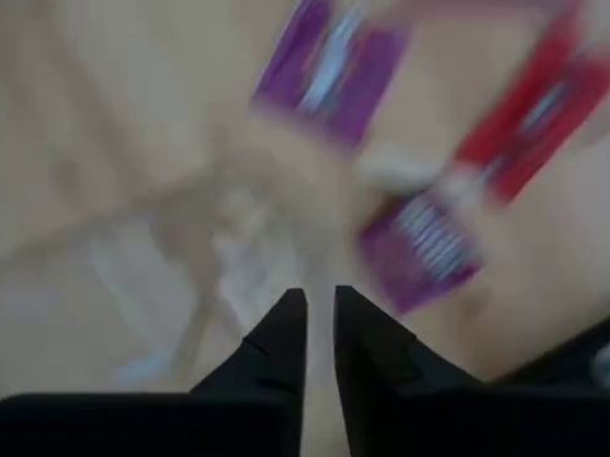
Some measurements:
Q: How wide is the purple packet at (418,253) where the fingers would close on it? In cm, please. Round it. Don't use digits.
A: six centimetres
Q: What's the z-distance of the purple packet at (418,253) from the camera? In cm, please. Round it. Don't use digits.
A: twenty-six centimetres
